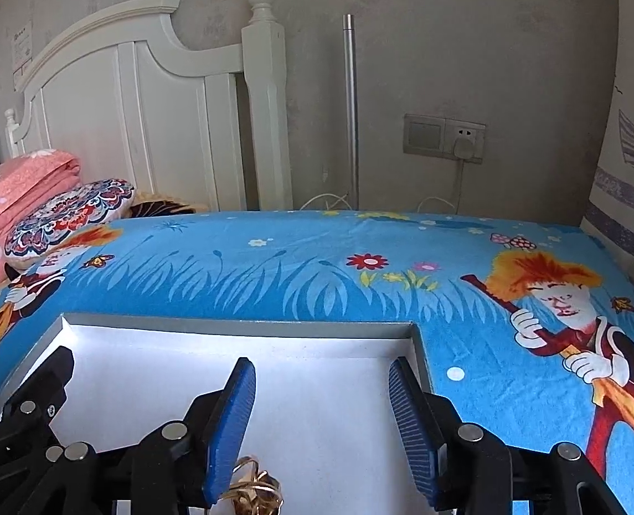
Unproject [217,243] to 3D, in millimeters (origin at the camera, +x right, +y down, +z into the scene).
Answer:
(-117, -17, 391)

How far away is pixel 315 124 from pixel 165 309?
1.932 feet

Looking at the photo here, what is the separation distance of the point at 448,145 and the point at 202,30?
667 mm

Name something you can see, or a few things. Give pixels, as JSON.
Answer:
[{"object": "gold bangle", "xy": [245, 499]}]

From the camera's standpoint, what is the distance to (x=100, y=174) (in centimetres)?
98.1

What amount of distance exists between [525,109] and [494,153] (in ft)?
0.40

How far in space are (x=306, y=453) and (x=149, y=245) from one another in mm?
327

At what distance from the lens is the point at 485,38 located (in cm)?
52.6

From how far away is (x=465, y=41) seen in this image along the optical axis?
54.5cm

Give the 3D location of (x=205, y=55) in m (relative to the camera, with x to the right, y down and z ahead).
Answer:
(-0.265, -0.486, 0.683)

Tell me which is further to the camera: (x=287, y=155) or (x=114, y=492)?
(x=287, y=155)

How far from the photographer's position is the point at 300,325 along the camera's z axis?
0.715ft

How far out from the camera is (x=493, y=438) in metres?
0.07

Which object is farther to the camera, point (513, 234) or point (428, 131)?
point (428, 131)

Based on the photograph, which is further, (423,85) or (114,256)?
(423,85)

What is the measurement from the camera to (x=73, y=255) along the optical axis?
0.38 m

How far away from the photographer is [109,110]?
849 mm

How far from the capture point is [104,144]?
91.6 cm
